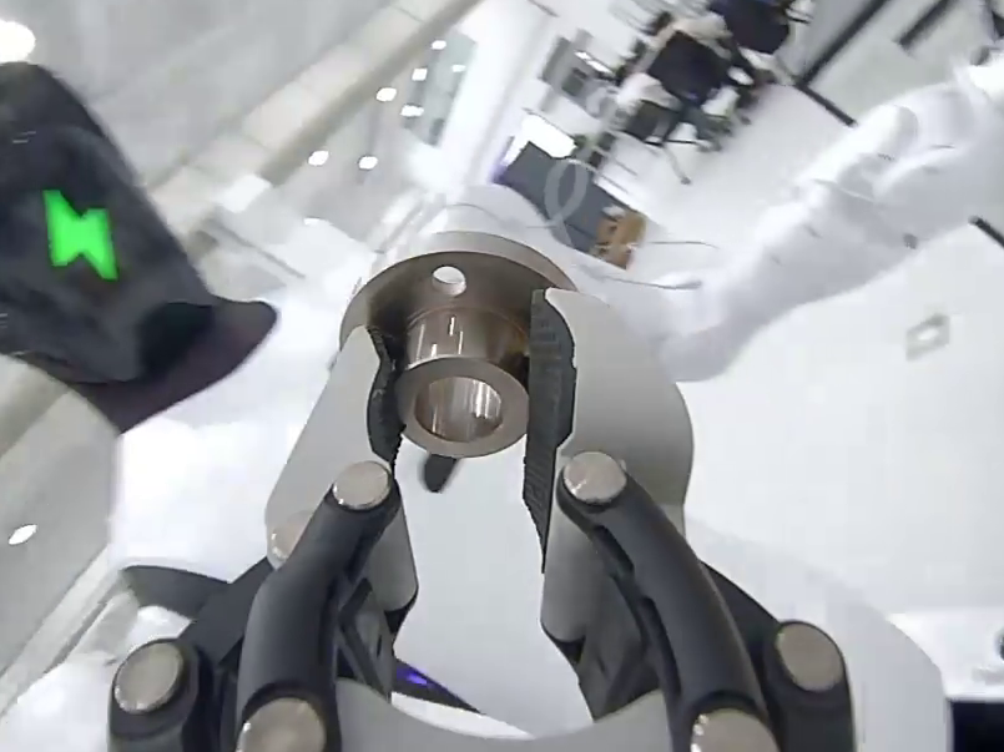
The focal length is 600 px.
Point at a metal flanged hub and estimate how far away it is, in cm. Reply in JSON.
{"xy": [454, 307], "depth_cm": 13.5}
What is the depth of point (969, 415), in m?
1.40
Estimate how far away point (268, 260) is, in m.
4.99
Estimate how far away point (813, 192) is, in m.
0.51
